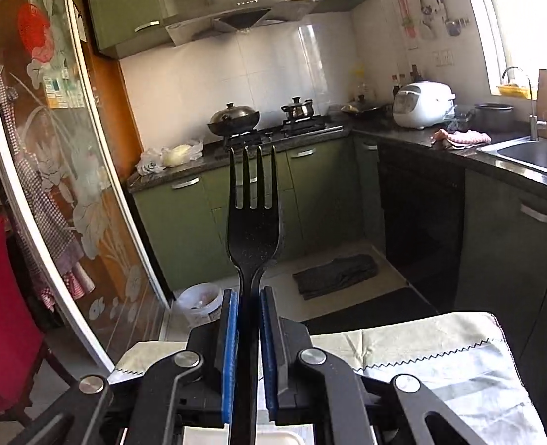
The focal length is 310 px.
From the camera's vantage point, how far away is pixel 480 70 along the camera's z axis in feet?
3.57

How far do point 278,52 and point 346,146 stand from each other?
2.882 feet

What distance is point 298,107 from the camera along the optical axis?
1.78 meters

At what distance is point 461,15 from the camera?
1.03m

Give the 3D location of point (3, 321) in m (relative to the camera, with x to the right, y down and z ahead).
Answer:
(-0.938, 0.352, 0.712)

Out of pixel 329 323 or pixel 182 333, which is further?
pixel 182 333

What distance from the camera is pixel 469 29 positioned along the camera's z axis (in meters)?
1.03

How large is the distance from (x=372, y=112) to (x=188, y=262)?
143.2cm

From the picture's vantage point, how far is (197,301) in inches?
61.36

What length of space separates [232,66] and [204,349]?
212.6cm

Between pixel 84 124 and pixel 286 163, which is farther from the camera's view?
pixel 286 163

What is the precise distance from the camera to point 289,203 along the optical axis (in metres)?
1.72

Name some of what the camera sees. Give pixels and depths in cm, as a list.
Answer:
- desk [444, 375]: 30.3 cm

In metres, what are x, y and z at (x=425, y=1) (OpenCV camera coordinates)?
(0.881, -1.206, 1.199)

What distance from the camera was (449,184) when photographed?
921 mm

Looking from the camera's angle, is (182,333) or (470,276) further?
(182,333)

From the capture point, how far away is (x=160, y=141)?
1.96 metres

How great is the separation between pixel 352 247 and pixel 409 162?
0.88 m
